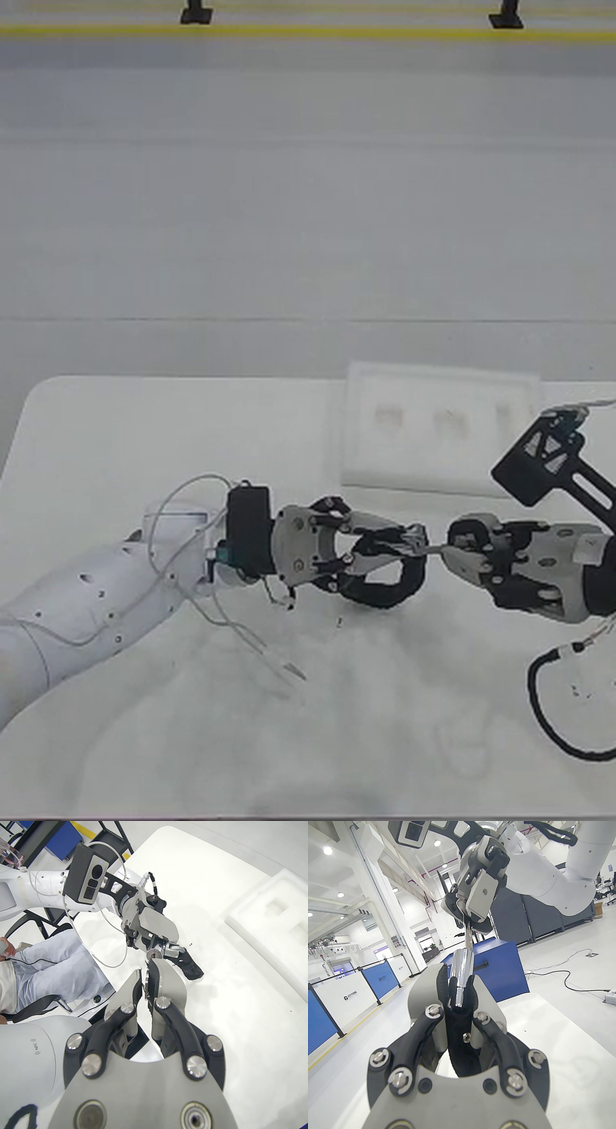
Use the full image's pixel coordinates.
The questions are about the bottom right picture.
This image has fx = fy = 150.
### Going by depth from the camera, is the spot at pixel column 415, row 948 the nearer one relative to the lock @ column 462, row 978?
No

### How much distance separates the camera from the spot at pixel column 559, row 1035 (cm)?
Depth: 36.4 centimetres.

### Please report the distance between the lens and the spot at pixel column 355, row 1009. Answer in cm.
It's about 338.2 centimetres away.

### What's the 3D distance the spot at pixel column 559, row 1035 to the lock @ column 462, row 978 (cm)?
That's roughly 36.9 centimetres.

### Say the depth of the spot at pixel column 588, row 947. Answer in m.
Around 2.356 metres.

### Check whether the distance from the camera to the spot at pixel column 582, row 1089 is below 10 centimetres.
No

